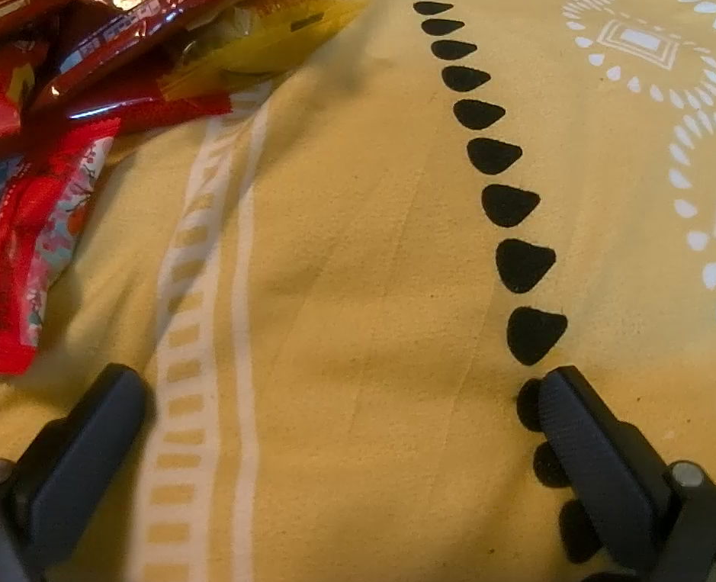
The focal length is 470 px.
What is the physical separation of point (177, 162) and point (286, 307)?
59 mm

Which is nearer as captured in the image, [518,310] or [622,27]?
[518,310]

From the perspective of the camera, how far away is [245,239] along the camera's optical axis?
11.5cm

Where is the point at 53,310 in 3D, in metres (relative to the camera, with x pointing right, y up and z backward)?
(-0.079, -0.007, -0.104)

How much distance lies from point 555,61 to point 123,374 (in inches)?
6.98

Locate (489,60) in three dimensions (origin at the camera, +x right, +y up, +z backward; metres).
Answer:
(0.050, 0.084, -0.153)

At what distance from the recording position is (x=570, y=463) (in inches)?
3.37

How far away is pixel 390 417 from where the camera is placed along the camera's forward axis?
9.5 cm

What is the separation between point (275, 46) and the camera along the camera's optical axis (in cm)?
13.7

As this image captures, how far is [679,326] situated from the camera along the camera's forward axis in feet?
0.34

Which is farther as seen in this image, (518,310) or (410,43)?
(410,43)

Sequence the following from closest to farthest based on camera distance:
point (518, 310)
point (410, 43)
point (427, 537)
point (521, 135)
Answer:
point (427, 537)
point (518, 310)
point (521, 135)
point (410, 43)

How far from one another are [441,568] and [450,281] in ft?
0.21

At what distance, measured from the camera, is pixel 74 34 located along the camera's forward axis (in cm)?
12.2

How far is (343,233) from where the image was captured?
4.59 inches

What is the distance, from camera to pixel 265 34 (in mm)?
131

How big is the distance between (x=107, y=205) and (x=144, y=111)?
0.03m

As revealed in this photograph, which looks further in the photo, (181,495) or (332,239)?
(332,239)

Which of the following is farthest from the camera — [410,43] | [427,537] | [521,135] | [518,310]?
[410,43]

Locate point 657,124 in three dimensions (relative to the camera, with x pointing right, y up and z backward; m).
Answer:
(0.109, 0.056, -0.136)

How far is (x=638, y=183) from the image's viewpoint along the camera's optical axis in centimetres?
12.4

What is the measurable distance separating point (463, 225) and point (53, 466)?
0.11m

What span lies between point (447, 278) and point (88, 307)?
0.09m
